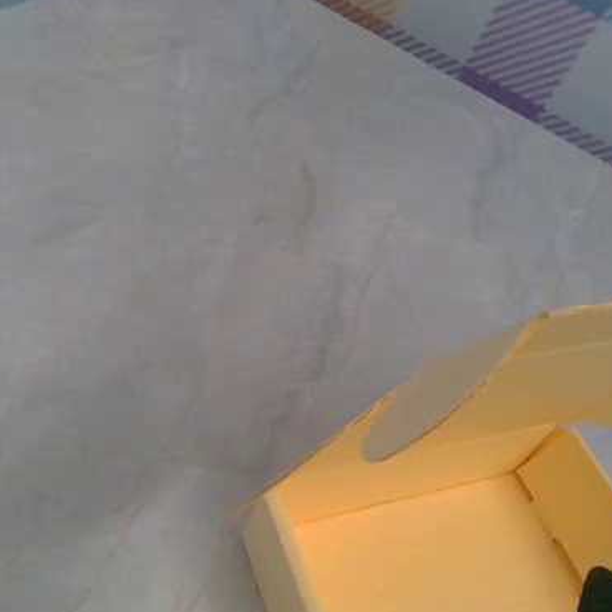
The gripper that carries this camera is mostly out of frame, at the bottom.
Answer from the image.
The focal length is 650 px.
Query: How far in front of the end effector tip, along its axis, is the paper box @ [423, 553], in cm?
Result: 14.8 centimetres
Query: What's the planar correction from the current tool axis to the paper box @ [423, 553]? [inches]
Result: 2.9 inches to the right and 4.9 inches down
